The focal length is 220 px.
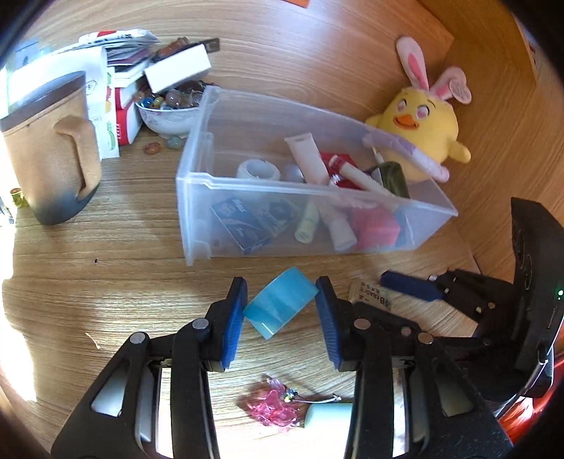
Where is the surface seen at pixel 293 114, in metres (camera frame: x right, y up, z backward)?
(0.013, 0.132, -0.225)

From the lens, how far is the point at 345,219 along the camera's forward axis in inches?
5.65

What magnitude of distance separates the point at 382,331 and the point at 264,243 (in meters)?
0.10

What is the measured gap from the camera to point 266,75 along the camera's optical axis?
270mm

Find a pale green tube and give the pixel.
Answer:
(328, 416)

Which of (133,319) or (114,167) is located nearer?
(133,319)

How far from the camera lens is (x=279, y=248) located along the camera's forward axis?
0.527ft

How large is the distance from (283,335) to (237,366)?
1.47 inches

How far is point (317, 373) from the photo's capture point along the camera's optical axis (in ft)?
0.39

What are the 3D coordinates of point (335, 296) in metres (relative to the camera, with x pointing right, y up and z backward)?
(0.025, -0.032, -0.098)

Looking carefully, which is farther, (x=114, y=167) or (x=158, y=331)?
(x=114, y=167)

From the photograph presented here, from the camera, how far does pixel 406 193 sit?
218 millimetres

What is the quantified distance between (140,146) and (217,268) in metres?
0.19

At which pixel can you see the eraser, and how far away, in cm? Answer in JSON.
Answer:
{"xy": [370, 296], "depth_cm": 15.7}

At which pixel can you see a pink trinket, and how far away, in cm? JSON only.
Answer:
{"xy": [275, 409], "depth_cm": 9.4}

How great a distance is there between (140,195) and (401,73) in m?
0.47

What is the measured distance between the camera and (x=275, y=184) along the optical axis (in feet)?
0.35

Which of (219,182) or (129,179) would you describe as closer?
(219,182)

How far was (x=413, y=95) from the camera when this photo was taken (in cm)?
26.6

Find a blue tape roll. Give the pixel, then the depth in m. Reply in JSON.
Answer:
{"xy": [280, 306], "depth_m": 0.095}

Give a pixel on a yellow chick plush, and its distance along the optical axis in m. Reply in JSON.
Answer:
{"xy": [419, 130], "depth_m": 0.266}

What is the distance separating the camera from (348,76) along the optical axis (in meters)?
0.30

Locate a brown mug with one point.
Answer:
(49,155)
